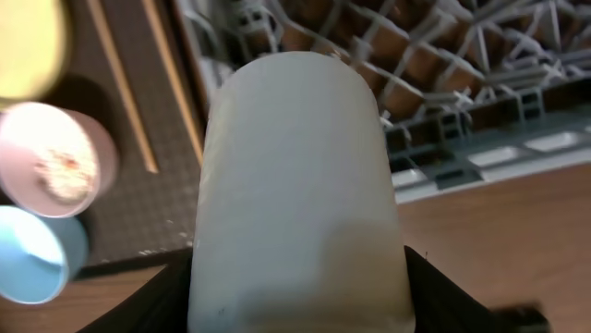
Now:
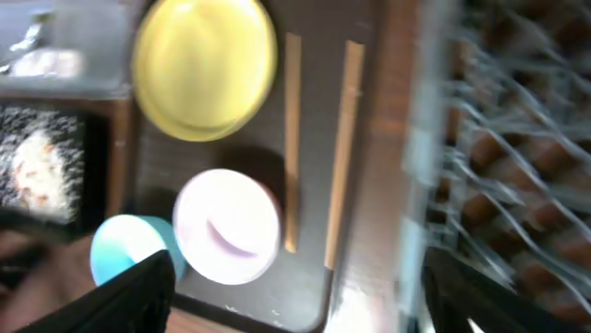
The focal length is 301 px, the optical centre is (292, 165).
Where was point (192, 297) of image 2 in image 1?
[107, 260]
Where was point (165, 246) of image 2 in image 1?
[43, 220]
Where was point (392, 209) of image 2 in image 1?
hidden
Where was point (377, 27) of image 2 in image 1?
out of view
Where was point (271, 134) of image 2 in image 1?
[97, 67]
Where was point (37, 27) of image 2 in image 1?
out of view
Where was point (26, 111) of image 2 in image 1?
out of view
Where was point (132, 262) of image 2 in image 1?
[36, 258]
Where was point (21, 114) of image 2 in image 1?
out of view
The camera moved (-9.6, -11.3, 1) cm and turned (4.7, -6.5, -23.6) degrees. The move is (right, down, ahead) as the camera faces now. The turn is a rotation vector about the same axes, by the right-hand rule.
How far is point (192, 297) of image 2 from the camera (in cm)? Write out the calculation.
Same point in image 1: (107, 260)
Lens distortion: small
Without the rotation = (107, 260) rotated by (-4.7, 6.5, 23.6) degrees = (122, 207)
Disparity in y = 207 - 297 = -90 px
Pixels from centre = 207 - 165 = 42 px
Depth = (focal length * move down - pixels from centre * move ahead) / disparity = (301 * (-11.3) - 42 * 1) / (-90) = (-3401.3 - 42) / (-90) = -3443.3 / (-90) = 38.3 cm
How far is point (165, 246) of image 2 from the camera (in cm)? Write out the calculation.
Same point in image 1: (43, 220)
Lens distortion: small
Without the rotation = (43, 220) rotated by (-4.7, 6.5, 23.6) degrees = (88, 149)
Disparity in y = 149 - 246 = -97 px
Pixels from centre = 149 - 165 = -16 px
Depth = (focal length * move down - pixels from centre * move ahead) / disparity = (301 * (-11.3) - (-16) * 1) / (-97) = (-3401.3 - (-16)) / (-97) = -3385.3 / (-97) = 34.9 cm
